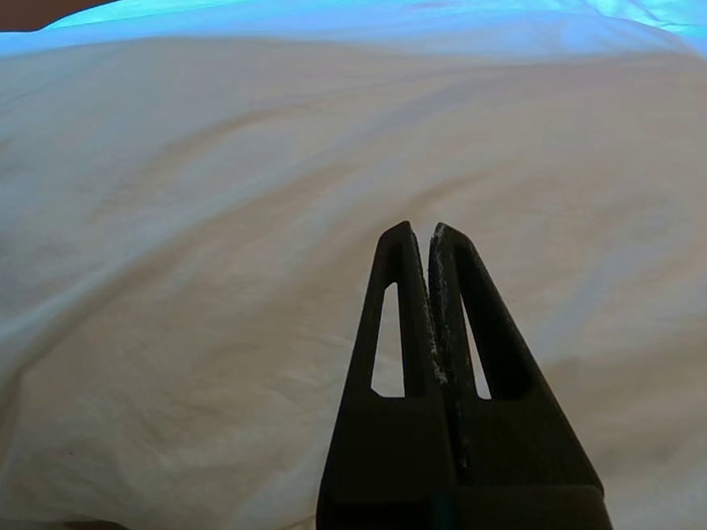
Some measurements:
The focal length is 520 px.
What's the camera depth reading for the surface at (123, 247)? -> About 37.0 cm
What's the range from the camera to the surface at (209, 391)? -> About 36.4 cm
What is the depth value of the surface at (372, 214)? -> About 34.1 cm
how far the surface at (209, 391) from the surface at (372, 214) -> About 16.5 cm
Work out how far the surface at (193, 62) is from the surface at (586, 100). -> About 33.2 cm
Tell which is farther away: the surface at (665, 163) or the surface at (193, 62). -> The surface at (193, 62)
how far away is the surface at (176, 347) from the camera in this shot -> About 36.0 cm
